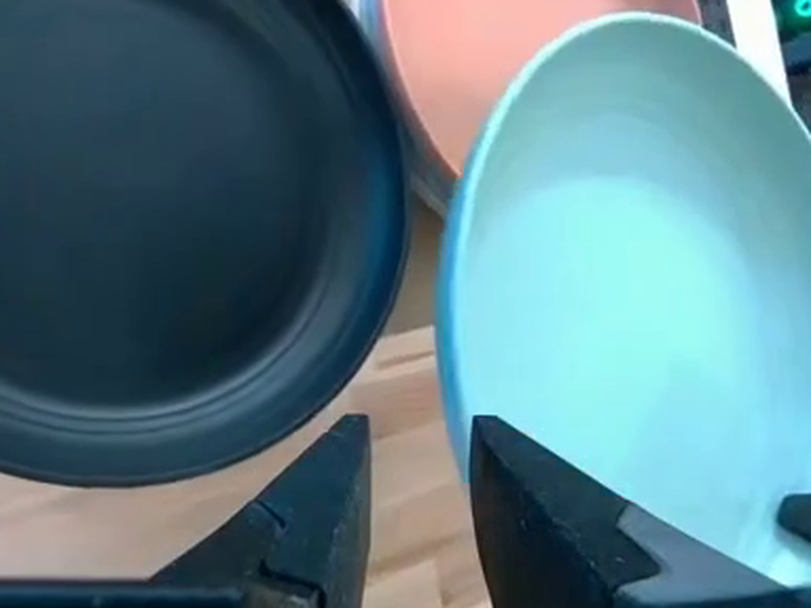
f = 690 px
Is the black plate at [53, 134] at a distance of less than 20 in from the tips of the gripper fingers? yes
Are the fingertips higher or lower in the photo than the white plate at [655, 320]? lower
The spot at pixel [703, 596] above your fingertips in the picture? no
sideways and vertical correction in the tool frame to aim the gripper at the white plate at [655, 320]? right 3.4 in; down 0.8 in
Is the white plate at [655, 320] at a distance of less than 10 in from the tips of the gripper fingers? yes
